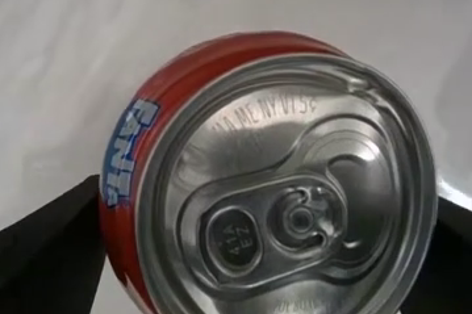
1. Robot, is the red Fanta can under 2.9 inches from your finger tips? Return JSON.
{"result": true}
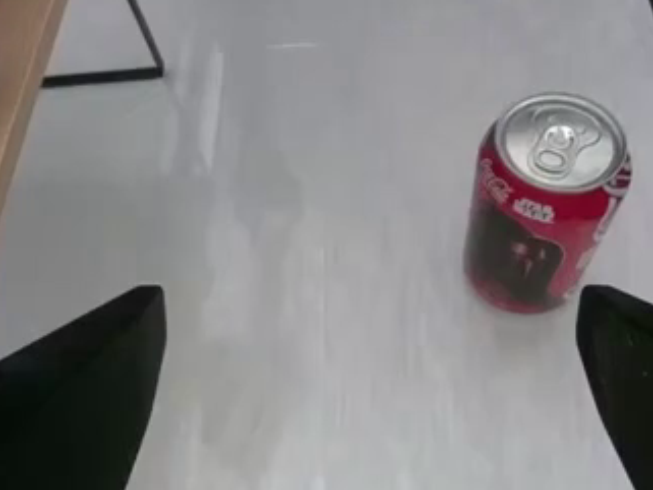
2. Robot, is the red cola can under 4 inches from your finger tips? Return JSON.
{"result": false}
